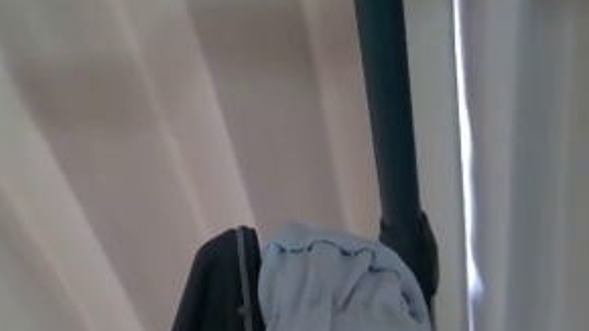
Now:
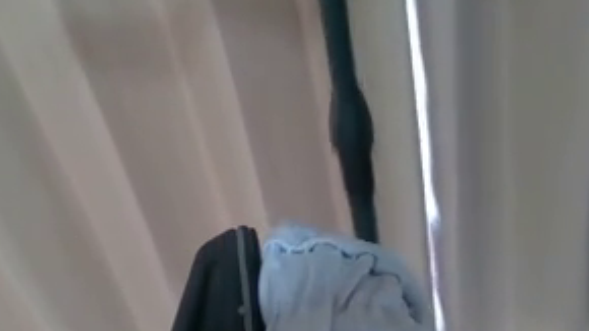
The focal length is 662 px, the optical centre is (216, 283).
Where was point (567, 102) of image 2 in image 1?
out of view
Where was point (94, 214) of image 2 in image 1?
[65, 286]
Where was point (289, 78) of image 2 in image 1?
[300, 130]
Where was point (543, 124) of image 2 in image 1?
out of view
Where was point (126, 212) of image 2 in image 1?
[104, 283]
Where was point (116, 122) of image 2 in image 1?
[86, 185]
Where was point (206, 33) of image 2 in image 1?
[194, 79]
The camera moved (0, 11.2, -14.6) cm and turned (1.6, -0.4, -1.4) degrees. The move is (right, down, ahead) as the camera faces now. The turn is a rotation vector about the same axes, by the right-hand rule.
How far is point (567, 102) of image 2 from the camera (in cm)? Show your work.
Match in image 1: out of view, so can't triangulate
Estimated depth ≈ 74.8 cm
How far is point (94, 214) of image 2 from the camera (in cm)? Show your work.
Match in image 1: (65, 286)
Lens distortion: small
Corrected for the turn = (65, 286) rotated by (-1.6, 0.4, 1.4) degrees = (70, 301)
Parallax in y = 301 − 214 = 87 px
Pixels from centre = 301 − 283 = 18 px
Depth = (focal length × move down − pixels from centre × move ahead) / parallax = (662 × 11.2 − 18 × (-14.6)) / 87 = (7414.4 − (-262.8)) / 87 = 7677.2 / 87 = 88.2 cm
